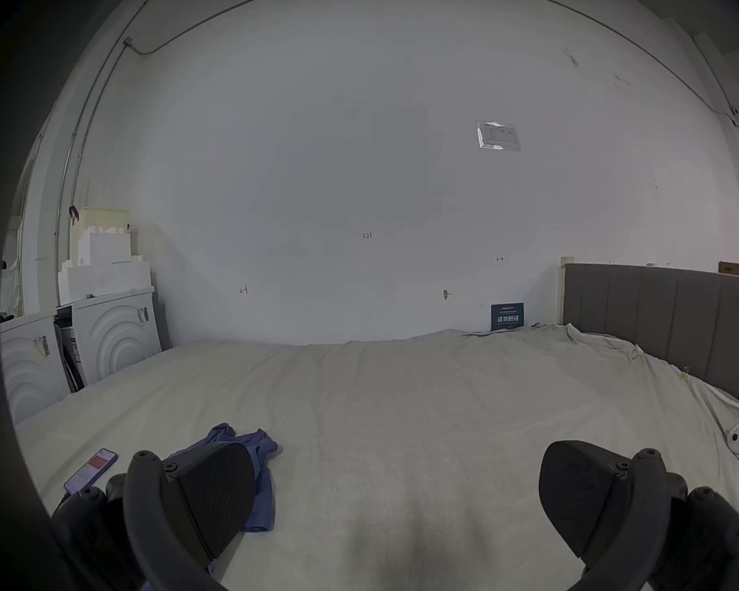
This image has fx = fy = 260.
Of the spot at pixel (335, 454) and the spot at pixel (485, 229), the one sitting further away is the spot at pixel (485, 229).
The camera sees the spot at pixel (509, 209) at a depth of 107.8 centimeters.
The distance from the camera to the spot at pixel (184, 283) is 126.6 centimeters.
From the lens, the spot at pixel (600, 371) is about 49.0 centimeters away.
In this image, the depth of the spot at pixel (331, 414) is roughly 52.2 centimeters.
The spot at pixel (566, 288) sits 97.3 centimeters from the camera.
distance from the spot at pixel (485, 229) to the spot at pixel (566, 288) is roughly 47.8 centimeters
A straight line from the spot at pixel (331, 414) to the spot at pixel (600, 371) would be 70.6 centimeters long.
